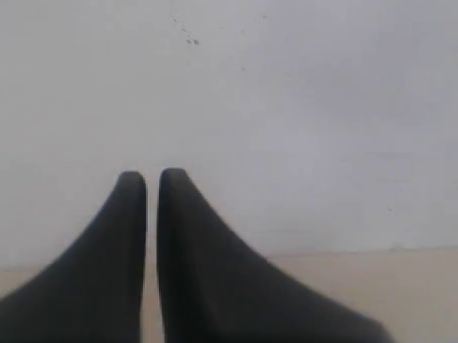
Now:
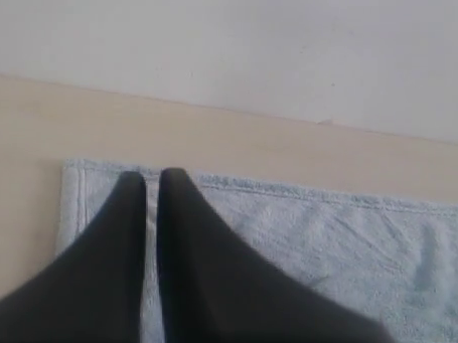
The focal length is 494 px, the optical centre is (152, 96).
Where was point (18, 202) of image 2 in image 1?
out of view
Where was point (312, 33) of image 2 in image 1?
[339, 158]
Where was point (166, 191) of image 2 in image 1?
on the gripper
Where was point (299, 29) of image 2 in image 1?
[325, 157]
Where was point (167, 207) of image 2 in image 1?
on the gripper
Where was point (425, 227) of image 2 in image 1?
out of view
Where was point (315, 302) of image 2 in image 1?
on the gripper
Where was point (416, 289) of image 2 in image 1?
out of view
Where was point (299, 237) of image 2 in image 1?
out of view
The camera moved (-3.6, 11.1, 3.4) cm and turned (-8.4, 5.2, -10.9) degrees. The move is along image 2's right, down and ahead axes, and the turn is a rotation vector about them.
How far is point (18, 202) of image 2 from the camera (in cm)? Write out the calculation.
Same point in image 1: out of view, so can't triangulate
Depth ≈ 46.3 cm
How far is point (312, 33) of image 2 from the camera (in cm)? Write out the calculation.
Same point in image 1: (339, 158)
Lens distortion: small
Without the rotation = (339, 158) rotated by (8.4, -5.2, 10.9) degrees = (280, 114)
Parallax in y = 114 − 33 = 81 px
Pixels from centre = 114 − 96 = 18 px
Depth = (focal length × move down − pixels from centre × move ahead) ÷ parallax = (494 × 11.1 − 18 × 3.4) ÷ 81 = (5483.4 − 61.2) ÷ 81 = 5422.2 ÷ 81 = 66.9 cm
